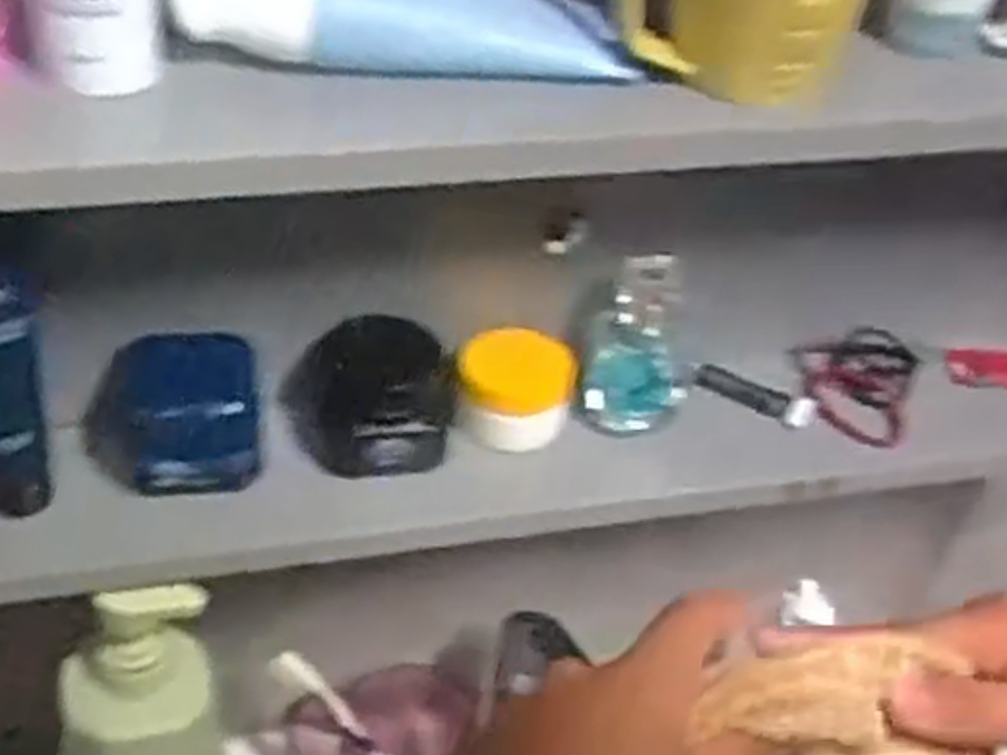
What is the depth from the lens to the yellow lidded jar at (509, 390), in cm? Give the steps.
Edge pixels: (516, 326), (516, 453)
Physical size across the view ≈ 6.3 cm
Size in pixels = 453 - 326 = 127 px
Focal length ≈ 1320 px
Distance from the camera = focal length × physical size / size in pixels = 1320 × 6.3 / 127 = 65.5 cm
